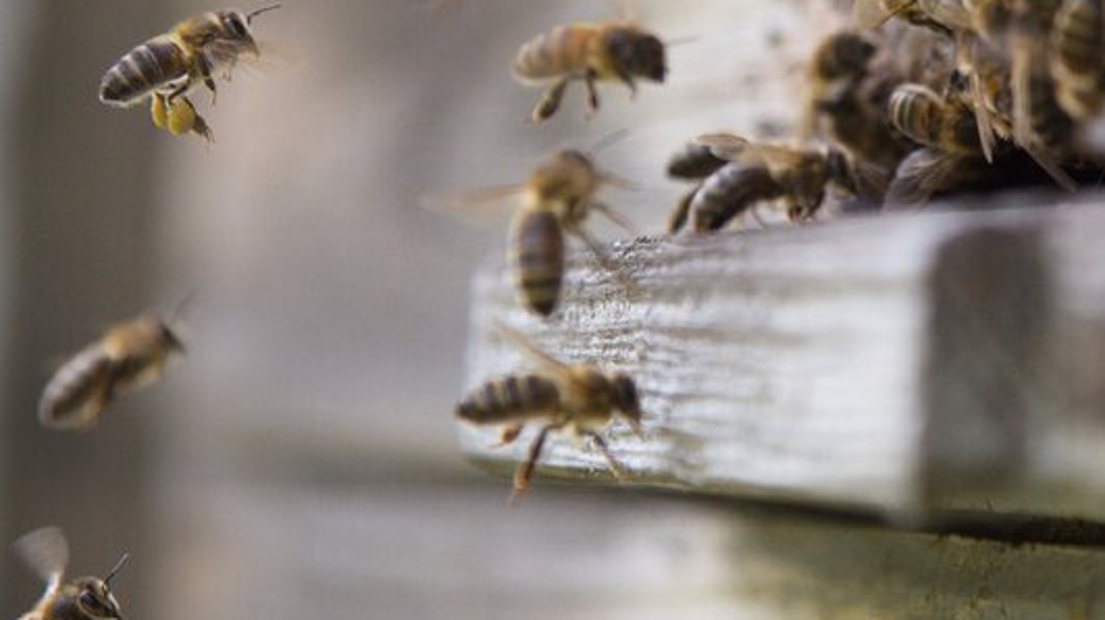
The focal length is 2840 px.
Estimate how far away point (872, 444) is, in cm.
13.6
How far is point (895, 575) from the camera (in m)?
0.17
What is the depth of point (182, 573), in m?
0.30
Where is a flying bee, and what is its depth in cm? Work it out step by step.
Location: (546, 221)
Opposite edges: (512, 286), (612, 136)
Size in the image = sqrt((612 - 512)^2 + (286 - 136)^2) = 180 px
Real size: about 1.1 cm
Depth = focal length * real size / size in the image = 2840 * 1.1 / 180 = 17.4 cm
